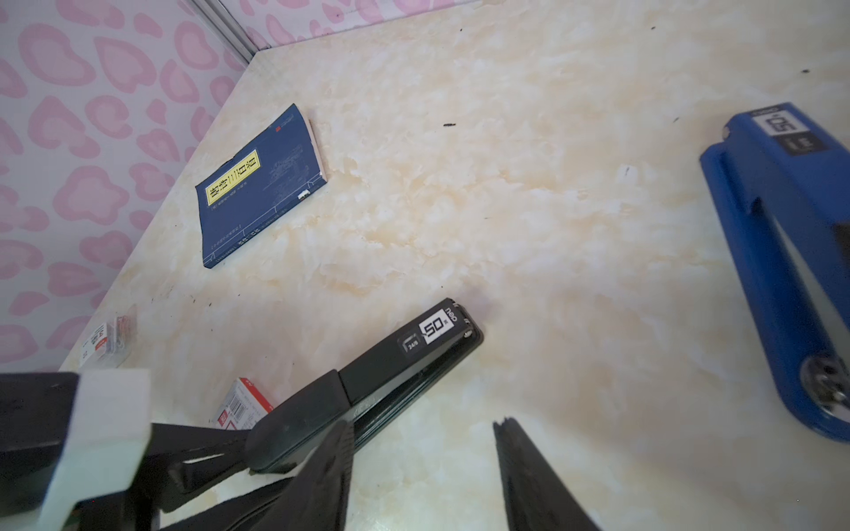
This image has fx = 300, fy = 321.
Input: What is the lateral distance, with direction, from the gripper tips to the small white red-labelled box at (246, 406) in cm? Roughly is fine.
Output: Left 15 centimeters
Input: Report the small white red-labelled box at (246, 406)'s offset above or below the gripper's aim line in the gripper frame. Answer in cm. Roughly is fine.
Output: Down 13 centimeters
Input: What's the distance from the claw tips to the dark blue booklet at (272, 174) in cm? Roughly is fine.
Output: 37 centimeters
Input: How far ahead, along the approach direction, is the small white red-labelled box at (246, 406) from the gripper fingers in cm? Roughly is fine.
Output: 12 centimeters
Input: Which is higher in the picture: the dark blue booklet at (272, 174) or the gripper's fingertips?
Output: The dark blue booklet at (272, 174)
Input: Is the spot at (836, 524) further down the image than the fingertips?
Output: Yes
